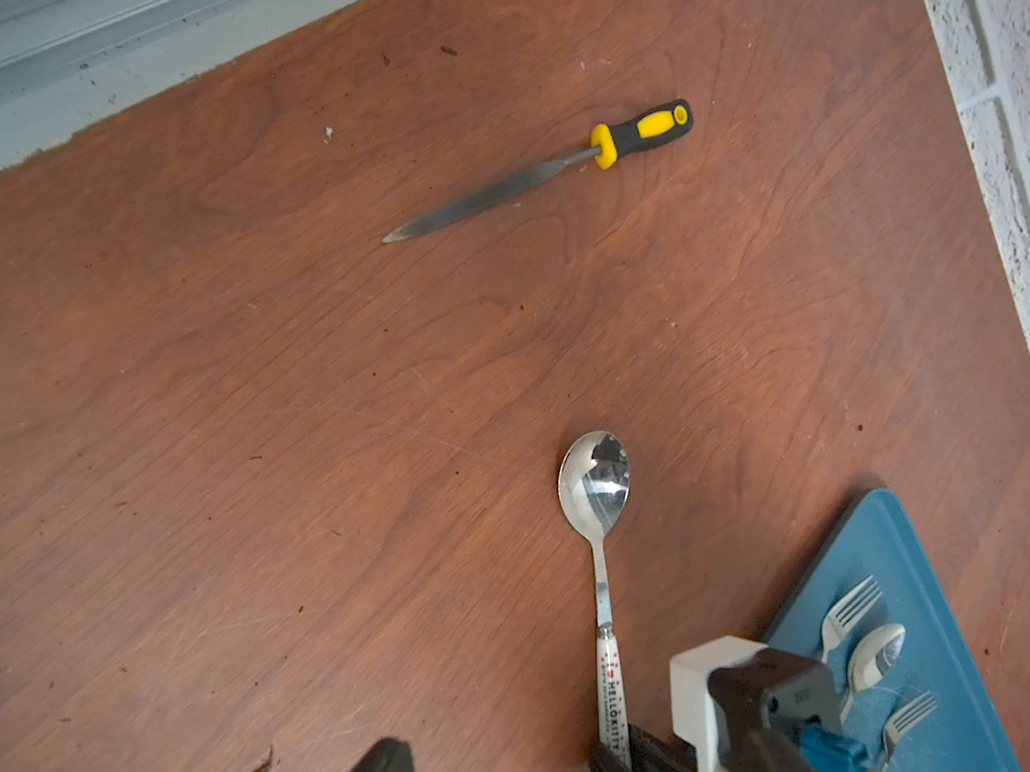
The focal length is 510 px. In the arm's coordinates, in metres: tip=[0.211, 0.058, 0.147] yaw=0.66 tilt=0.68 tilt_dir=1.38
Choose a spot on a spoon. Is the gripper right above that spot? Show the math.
Spoon: pixel (596, 462)
Going straight down, the gripper lands at: (408, 569)
Offset right in the picture ≈ 0.085 m
Offset up in the picture ≈ 0.041 m
Picture right, in the arm's axes = (cos(yaw), sin(yaw)) = (cos(0.66), sin(0.66)) = (0.790, 0.613)
Picture up, in the arm's axes = (-sin(yaw), cos(yaw)) = (-0.613, 0.790)
Move = offset right × picture right + offset up × picture up = 0.085 × (0.790, 0.613) + 0.041 × (-0.613, 0.790) = (0.042, 0.084) m
New position = tip + move = (0.211, 0.058) + (0.042, 0.084) = (0.253, 0.142) m
Distance to move = √(0.042² + 0.084²) = 0.094 m
Lined up (within 0.02 m)? 0.094 ≥ 0.02, so no
